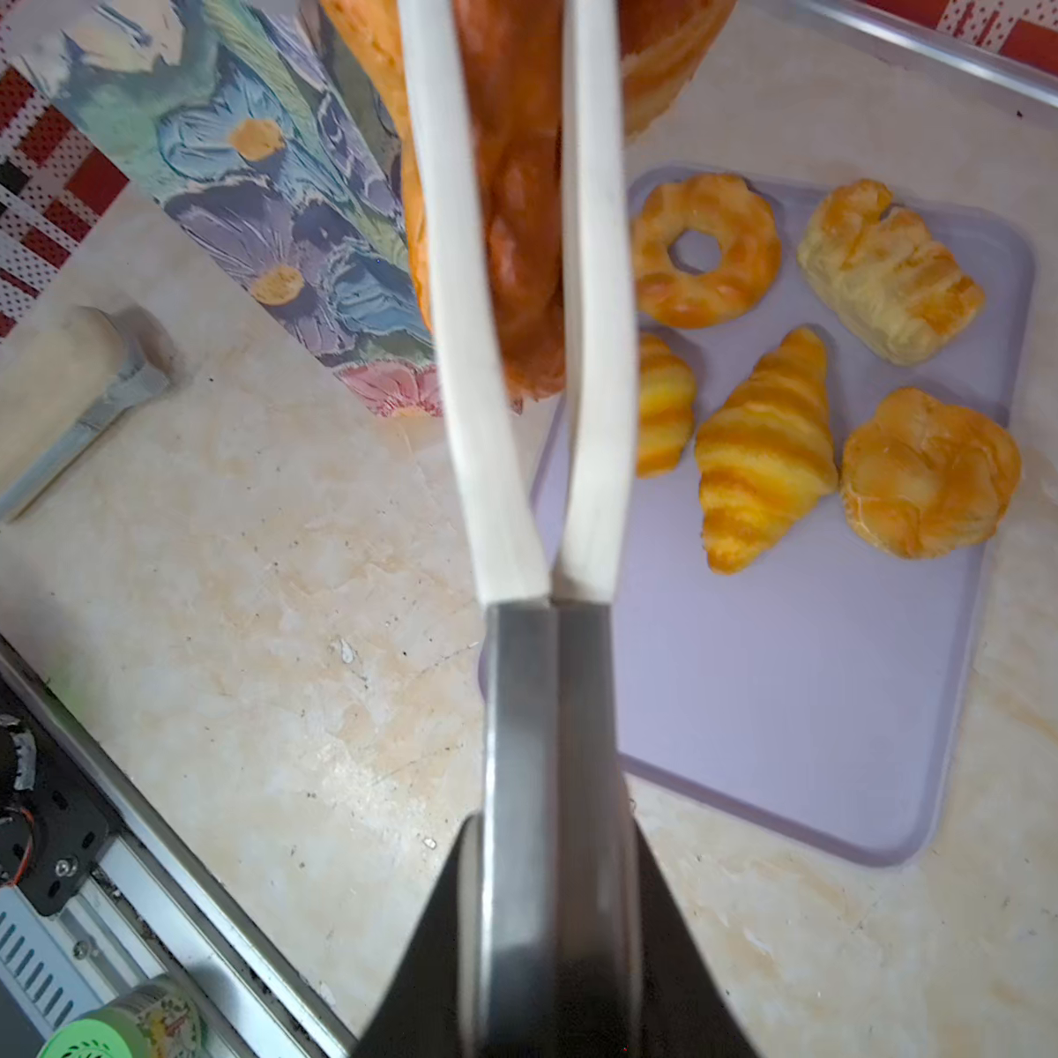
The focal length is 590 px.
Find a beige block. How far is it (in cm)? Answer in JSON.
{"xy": [48, 413], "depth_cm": 43.0}
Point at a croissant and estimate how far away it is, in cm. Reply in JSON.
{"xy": [763, 448], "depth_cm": 33.4}
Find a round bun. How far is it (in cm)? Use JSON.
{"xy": [927, 473], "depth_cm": 31.3}
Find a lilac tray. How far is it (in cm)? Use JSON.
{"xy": [808, 697], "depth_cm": 34.6}
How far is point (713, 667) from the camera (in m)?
0.36
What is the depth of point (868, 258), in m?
0.35
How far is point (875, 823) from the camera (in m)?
0.33
